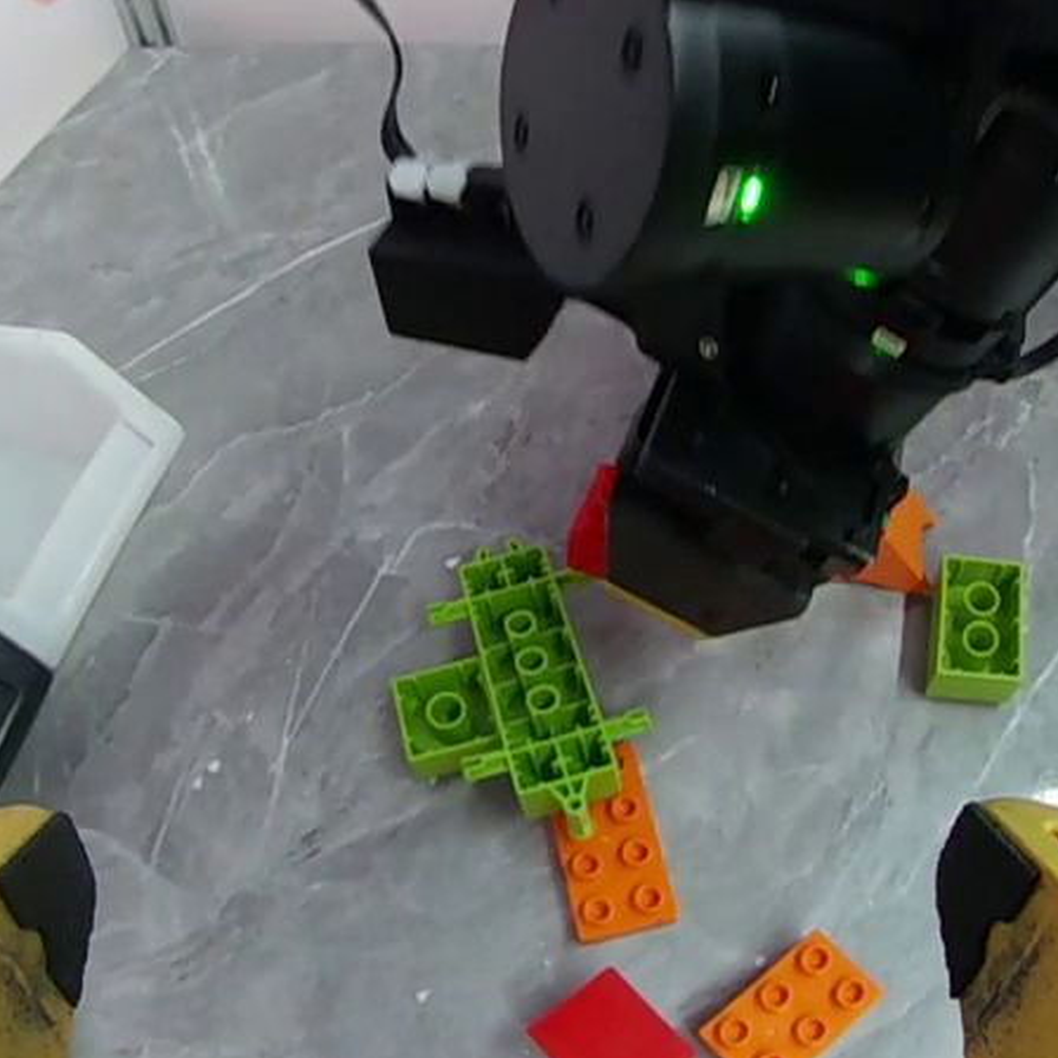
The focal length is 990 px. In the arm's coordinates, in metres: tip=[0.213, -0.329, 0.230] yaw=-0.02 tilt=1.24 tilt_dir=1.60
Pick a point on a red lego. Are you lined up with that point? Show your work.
Red lego: pixel (603, 1033)
Where the gripper would land, going straight down: (620, 1035)
Gap right in the image ≈ -0.005 m
Gap up in the image ≈ 0.001 m
Image right, in the arm's axes = (cos(yaw), sin(yaw)) = (cos(-0.02), sin(-0.02)) = (1.000, -0.020)
Image up, in the arm's axes = (-sin(yaw), cos(yaw)) = (0.020, 1.000)
Move = gap right · image right + gap up · image up = -0.005 · (1.000, -0.020) + 0.001 · (0.020, 1.000) = (-0.005, 0.001) m
Goal = tip + move = (0.213, -0.329) + (-0.005, 0.001) = (0.208, -0.328) m
Length of the move = √((-0.005)² + 0.001²) = 0.005 m
Lined up (within 0.02 m)? 0.005 < 0.02, so yes
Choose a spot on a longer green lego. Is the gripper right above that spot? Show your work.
Longer green lego: pixel (511, 712)
Where the gripper would land, going straight down: (620, 1035)
Gap right in the image ≈ -0.032 m
Gap up in the image ≈ 0.110 m
Image right, in the arm's axes = (cos(yaw), sin(yaw)) = (cos(-0.02), sin(-0.02)) = (1.000, -0.020)
Image up, in the arm's axes = (-sin(yaw), cos(yaw)) = (0.020, 1.000)
Move = gap right · image right + gap up · image up = -0.032 · (1.000, -0.020) + 0.110 · (0.020, 1.000) = (-0.030, 0.111) m
Goal = tip + move = (0.213, -0.329) + (-0.030, 0.111) = (0.183, -0.218) m
Length of the move = √((-0.030)² + 0.111²) = 0.115 m
Lined up (within 0.02 m)? 0.115 ≥ 0.02, so no
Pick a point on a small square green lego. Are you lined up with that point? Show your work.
Small square green lego: pixel (976, 648)
Where the gripper would land, going straight down: (620, 1035)
Gap right in the image ≈ 0.131 m
Gap up in the image ≈ 0.121 m
Image right, in the arm's axes = (cos(yaw), sin(yaw)) = (cos(-0.02), sin(-0.02)) = (1.000, -0.020)
Image up, in the arm's axes = (-sin(yaw), cos(yaw)) = (0.020, 1.000)
Move = gap right · image right + gap up · image up = 0.131 · (1.000, -0.020) + 0.121 · (0.020, 1.000) = (0.133, 0.118) m
Goal = tip + move = (0.213, -0.329) + (0.133, 0.118) = (0.346, -0.211) m
Length of the move = √(0.133² + 0.118²) = 0.178 m
Lined up (within 0.02 m)? 0.178 ≥ 0.02, so no
